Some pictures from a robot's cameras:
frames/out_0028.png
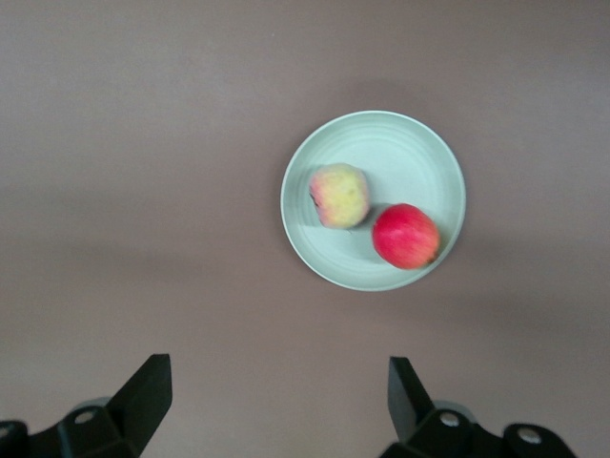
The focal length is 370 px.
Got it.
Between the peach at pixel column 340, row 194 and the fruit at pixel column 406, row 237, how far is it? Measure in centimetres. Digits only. 8.8
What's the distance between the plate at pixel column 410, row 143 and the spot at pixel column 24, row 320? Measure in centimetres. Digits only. 63.7
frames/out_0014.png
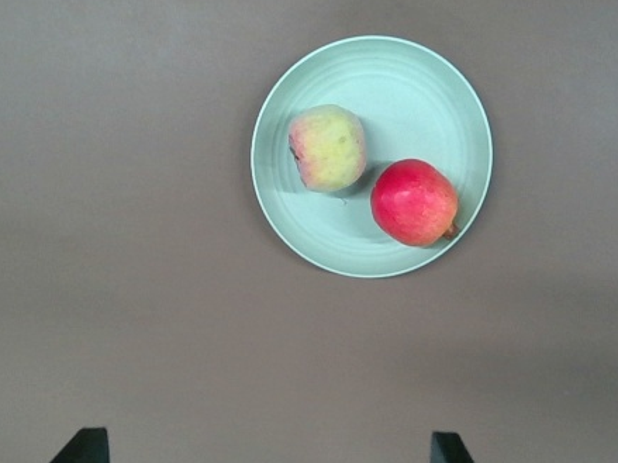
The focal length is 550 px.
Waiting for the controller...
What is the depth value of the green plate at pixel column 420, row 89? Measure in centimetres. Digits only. 51.8
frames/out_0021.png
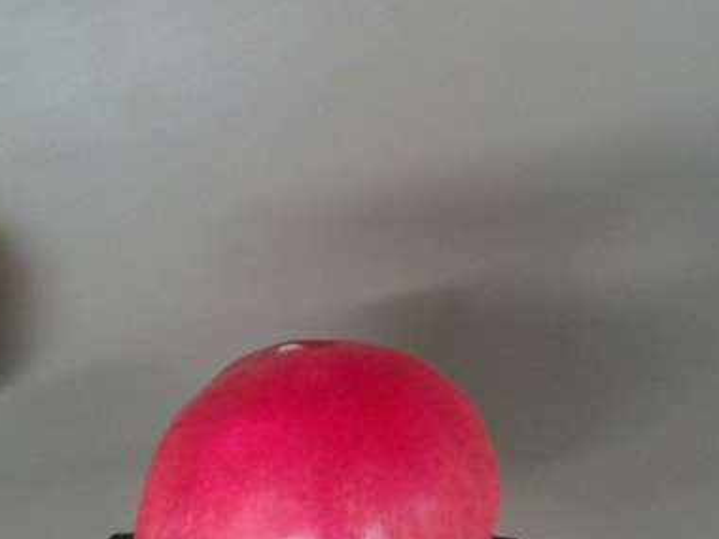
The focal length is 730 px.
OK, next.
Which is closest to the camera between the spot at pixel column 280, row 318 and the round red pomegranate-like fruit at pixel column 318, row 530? round red pomegranate-like fruit at pixel column 318, row 530
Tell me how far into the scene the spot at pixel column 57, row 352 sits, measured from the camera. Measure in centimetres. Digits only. 27.8
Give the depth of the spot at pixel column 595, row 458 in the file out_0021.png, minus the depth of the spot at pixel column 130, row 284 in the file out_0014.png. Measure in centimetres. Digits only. -29.3
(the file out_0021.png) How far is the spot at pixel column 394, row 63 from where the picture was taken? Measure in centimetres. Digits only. 26.3
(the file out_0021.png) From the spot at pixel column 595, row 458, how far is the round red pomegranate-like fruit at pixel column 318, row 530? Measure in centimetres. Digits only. 20.2
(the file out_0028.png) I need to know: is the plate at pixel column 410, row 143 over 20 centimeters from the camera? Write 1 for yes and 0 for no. 1
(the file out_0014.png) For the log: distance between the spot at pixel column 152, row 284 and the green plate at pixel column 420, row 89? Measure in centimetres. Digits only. 34.0
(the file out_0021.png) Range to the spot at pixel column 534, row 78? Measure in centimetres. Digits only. 26.6
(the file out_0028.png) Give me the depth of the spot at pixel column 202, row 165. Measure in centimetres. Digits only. 49.6
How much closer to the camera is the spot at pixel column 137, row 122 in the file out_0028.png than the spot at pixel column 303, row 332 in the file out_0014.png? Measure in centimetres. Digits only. 8.1
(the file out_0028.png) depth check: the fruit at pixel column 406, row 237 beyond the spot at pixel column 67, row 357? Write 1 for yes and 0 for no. 0
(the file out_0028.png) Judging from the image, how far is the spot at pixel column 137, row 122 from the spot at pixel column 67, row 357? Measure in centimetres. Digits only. 39.0
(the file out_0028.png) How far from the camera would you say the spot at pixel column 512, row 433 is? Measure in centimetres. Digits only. 9.7
